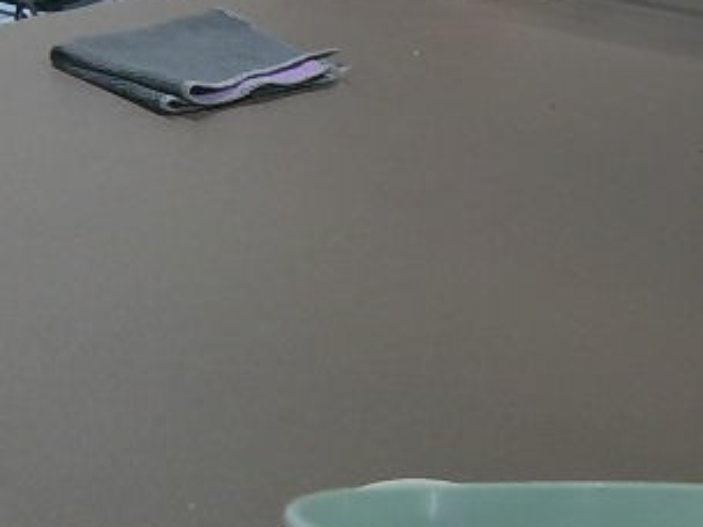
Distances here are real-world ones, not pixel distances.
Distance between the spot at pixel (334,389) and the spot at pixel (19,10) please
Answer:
77.2cm
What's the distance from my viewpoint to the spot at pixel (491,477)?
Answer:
31.1cm
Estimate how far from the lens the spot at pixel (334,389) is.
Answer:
35.0cm
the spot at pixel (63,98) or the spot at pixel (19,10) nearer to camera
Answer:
The spot at pixel (63,98)
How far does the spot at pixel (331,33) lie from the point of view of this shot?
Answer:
73.3cm
